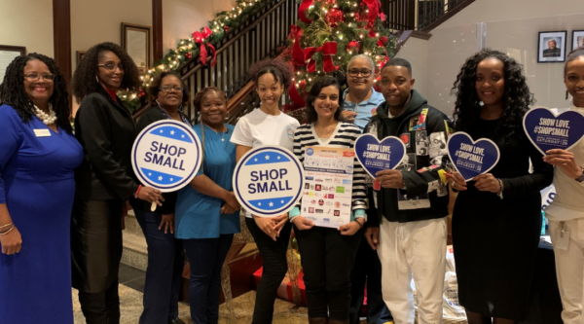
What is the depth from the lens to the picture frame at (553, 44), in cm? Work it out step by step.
Opposite edges: (551, 31), (551, 62)
Actual span across the line of sight ≈ 27.2 cm
Apparent span = 62 − 31 = 31 px
Focal length ≈ 410 px
Distance from the camera = focal length × actual span ÷ apparent span = 410 × 27.2 ÷ 31 = 359.7 cm
